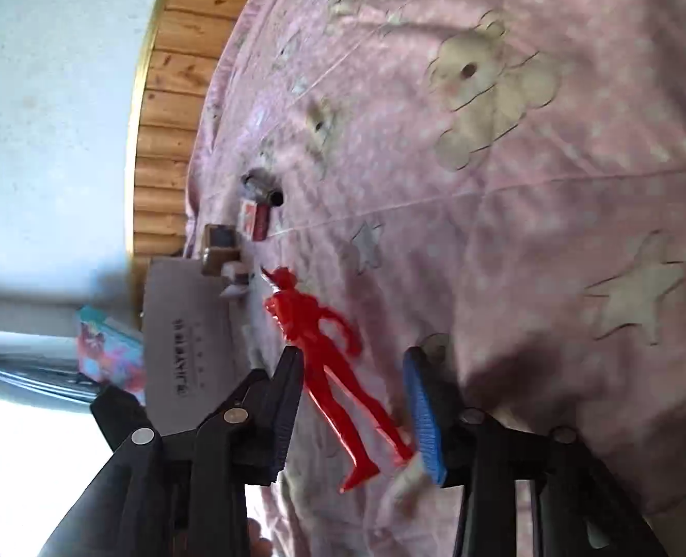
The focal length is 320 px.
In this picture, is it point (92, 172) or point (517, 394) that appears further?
point (92, 172)

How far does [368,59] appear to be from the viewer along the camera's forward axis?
0.158 meters

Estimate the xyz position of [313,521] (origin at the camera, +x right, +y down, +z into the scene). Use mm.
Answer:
(-24, 187, 192)

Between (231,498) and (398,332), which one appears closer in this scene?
(231,498)

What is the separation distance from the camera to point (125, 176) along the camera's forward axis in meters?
0.654

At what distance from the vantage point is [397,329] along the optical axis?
13.3cm

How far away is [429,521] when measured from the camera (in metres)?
0.101

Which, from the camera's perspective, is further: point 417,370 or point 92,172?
point 92,172

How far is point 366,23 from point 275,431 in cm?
22.8

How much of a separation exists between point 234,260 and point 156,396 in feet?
0.673

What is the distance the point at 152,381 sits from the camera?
334 millimetres

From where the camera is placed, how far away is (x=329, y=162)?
193 mm

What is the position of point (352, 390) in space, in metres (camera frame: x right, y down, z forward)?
(0.004, 0.049, 0.133)

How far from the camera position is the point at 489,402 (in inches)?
3.56

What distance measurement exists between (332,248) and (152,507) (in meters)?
0.158

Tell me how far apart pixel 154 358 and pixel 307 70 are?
0.374m

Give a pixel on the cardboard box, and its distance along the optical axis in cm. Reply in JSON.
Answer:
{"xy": [184, 343], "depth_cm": 38.1}

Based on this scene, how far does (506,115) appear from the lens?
8.7cm
